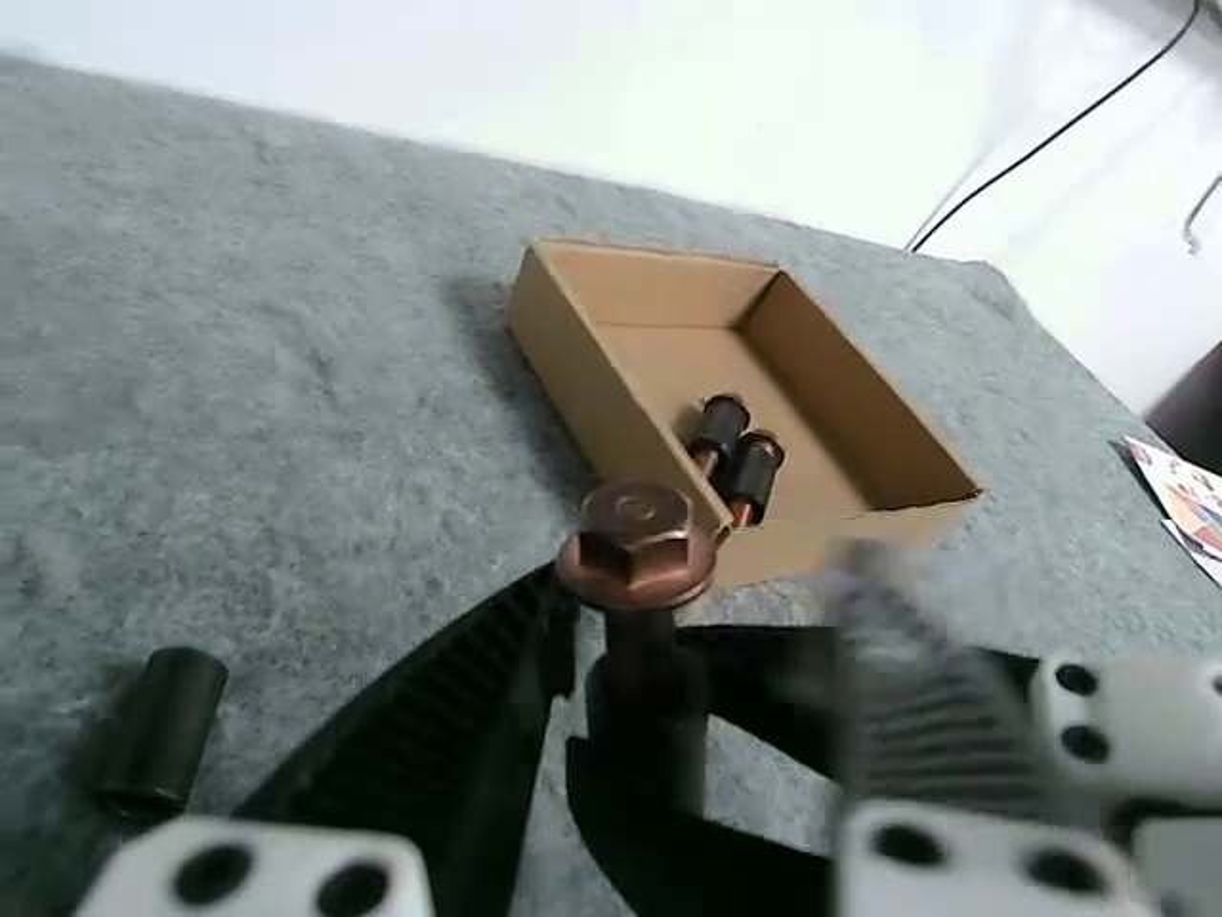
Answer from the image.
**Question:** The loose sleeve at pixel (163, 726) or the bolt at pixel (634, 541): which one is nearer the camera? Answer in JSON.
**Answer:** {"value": "bolt"}

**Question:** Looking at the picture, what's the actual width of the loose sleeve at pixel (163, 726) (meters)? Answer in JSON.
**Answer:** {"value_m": 0.018}

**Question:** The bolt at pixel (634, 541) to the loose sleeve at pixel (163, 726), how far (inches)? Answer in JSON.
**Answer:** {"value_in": 5.2}

